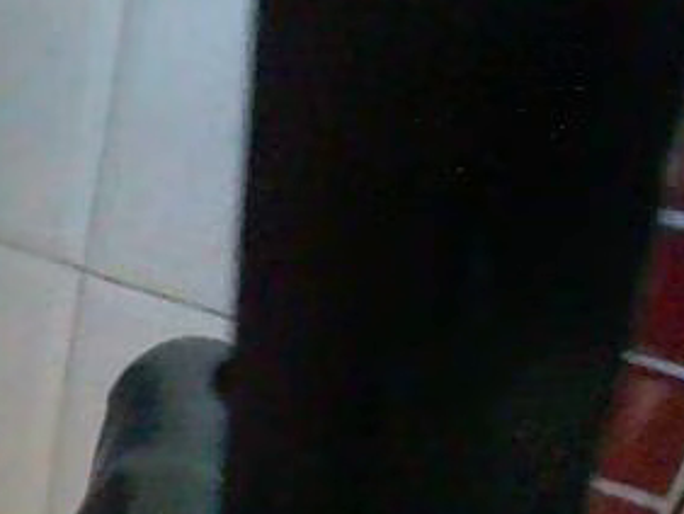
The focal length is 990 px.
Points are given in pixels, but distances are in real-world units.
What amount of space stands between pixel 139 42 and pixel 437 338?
0.327m

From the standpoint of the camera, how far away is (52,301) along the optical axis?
0.397m

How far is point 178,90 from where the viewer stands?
0.361m

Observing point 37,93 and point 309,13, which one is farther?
point 37,93

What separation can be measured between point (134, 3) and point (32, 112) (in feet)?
0.195

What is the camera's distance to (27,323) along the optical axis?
403 millimetres

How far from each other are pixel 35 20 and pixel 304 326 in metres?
0.345

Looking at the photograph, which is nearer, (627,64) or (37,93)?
(627,64)

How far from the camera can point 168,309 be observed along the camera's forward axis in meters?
0.384

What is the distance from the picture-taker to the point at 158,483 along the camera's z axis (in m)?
0.074

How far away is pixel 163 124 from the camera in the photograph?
0.366 m

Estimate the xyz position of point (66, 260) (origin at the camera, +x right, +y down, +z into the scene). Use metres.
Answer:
(-0.110, 0.001, 0.390)

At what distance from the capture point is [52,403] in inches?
16.15

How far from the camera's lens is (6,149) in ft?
1.258

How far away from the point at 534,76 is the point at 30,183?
1.181 feet

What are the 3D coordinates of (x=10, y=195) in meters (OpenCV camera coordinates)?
(-0.132, -0.025, 0.389)

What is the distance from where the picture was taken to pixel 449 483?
2.12 inches

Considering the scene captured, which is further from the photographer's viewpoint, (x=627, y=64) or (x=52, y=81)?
(x=52, y=81)

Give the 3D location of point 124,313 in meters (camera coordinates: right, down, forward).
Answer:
(-0.087, 0.022, 0.390)
